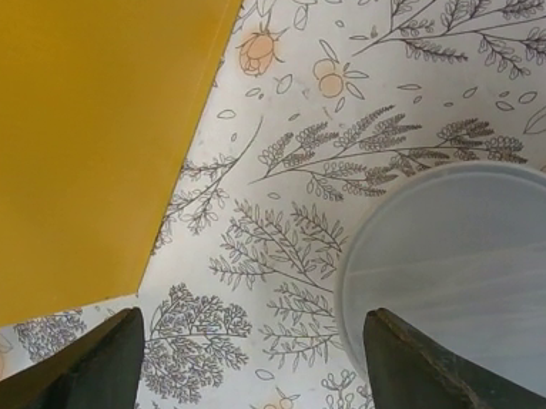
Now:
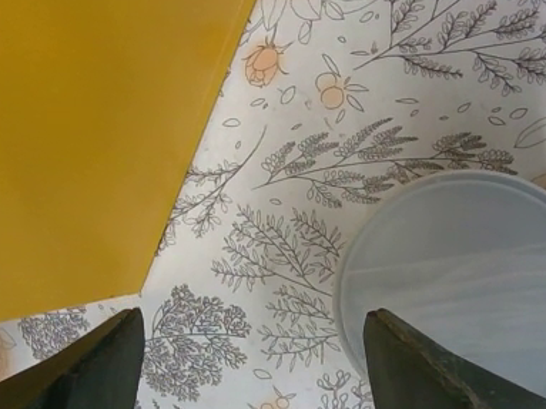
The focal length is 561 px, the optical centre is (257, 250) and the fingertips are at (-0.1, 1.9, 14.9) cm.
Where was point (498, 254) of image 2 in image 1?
[510, 251]
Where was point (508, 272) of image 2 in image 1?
[521, 270]
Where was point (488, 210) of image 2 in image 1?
[499, 204]
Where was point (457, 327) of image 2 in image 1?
[467, 328]
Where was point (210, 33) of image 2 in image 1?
[202, 23]
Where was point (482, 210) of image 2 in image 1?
[493, 204]
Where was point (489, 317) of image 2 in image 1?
[502, 317]
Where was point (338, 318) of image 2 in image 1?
[340, 317]
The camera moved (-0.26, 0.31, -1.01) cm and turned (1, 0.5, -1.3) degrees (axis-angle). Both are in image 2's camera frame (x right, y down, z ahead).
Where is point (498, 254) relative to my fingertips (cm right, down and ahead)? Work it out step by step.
In image 1: (510, 251)
Lens distortion: small, but the shift is too small to rely on once the turn is undone
Estimated depth ~ 15.3 cm
Right of the camera = (x - centre x) * depth / focal length = (498 - 257) * 15.3 / 561 = 6.6 cm
Down from the camera = (y - centre y) * depth / focal length = (254 - 250) * 15.3 / 561 = 0.1 cm
From the fingertips = (right, down, depth) - fingertips = (6.6, 0.1, 15.3) - (-0.1, 1.9, 14.9) = (6.7, -1.8, 0.4) cm
If I closed now, would that point be between the fingertips? no
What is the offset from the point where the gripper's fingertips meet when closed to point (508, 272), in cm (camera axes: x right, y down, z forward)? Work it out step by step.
In image 1: (521, 270)
Lens distortion: small
With the camera's turn undone = (521, 270) rotated by (-1, -0.5, 1.3) degrees = (515, 286)
Parallax in y = 286 - 272 = 14 px
Pixels from centre = 286 - 250 = 36 px
Depth = (focal length * move down - pixels from centre * move ahead) / parallax = (561 * 0.31 - 36 * (-1.01)) / 14 = (173.91 - (-36.36)) / 14 = 210.27 / 14 = 15.0 cm
Right of the camera = (x - centre x) * depth / focal length = (508 - 257) * 15.0 / 561 = 6.7 cm
Down from the camera = (y - centre y) * depth / focal length = (272 - 250) * 15.0 / 561 = 0.6 cm
From the fingertips = (right, down, depth) - fingertips = (6.7, 0.6, 15.0) - (-0.1, 1.9, 14.9) = (6.8, -1.3, 0.1) cm
If I closed now, would that point be between the fingertips? no
